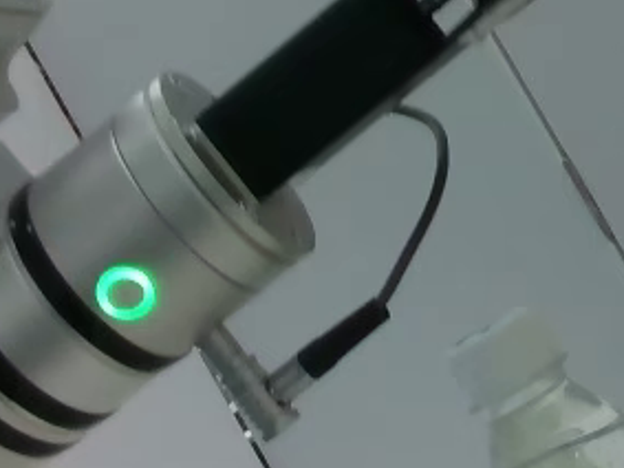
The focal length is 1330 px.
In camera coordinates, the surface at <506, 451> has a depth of 39.1 cm.
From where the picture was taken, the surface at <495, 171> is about 71.4 cm away.
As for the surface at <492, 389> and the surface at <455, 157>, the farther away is the surface at <455, 157>.
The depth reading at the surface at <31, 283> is 32.9 cm.
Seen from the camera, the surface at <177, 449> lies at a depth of 96.2 cm.
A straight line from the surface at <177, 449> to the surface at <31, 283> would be 64.8 cm long.
